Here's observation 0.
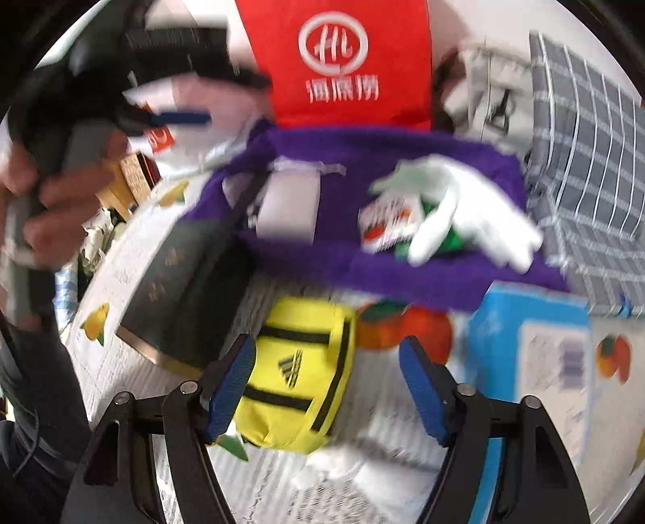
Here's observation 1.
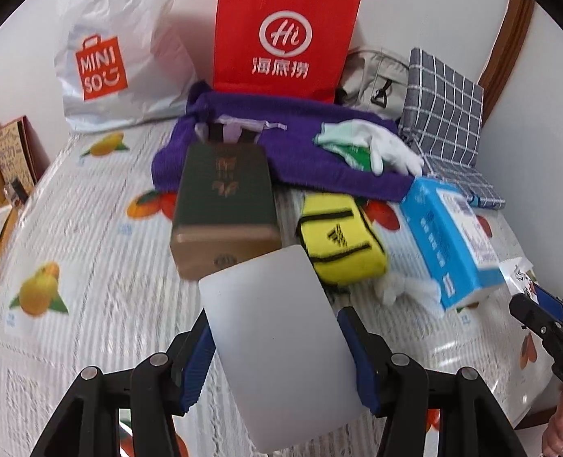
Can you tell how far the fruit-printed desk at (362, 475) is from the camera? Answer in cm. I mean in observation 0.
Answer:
11
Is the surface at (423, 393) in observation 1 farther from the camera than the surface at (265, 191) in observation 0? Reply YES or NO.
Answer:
NO.
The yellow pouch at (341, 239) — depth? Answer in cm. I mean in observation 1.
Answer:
24
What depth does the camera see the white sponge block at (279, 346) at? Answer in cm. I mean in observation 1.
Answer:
9
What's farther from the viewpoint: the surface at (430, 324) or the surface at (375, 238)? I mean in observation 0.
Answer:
surface at (375, 238)
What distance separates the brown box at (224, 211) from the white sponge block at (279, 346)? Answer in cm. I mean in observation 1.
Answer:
11
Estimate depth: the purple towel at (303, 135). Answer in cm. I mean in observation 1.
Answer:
38
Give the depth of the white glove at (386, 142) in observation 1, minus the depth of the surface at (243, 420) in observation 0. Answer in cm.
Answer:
19
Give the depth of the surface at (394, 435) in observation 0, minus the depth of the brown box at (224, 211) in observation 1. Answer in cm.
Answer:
-4
